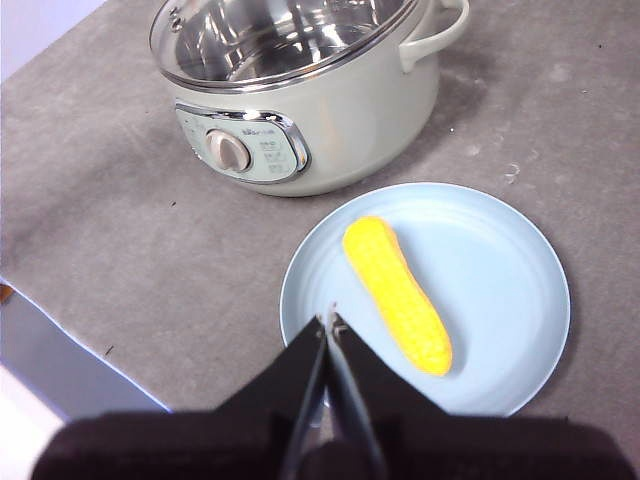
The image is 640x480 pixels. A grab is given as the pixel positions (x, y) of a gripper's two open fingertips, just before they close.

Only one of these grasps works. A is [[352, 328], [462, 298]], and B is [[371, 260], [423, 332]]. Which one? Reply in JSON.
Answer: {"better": "A", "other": "too_narrow"}

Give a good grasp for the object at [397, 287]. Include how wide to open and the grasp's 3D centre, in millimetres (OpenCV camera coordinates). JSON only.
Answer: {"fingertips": [[364, 316], [430, 281]], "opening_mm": 57, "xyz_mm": [53, 46, 340]}

